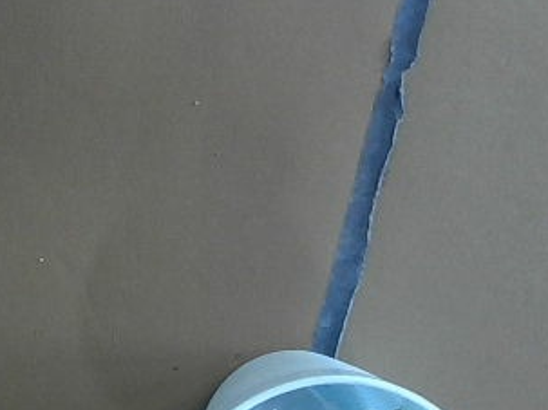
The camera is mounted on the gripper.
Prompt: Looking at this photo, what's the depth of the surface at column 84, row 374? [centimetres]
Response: 26.5 centimetres

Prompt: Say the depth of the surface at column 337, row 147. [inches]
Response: 10.7 inches

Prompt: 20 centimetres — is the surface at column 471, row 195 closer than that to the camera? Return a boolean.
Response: false

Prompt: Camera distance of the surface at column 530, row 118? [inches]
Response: 10.9 inches

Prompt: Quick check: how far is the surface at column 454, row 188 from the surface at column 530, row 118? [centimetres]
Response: 3.4 centimetres

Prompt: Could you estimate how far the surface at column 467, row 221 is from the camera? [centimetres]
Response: 27.6 centimetres

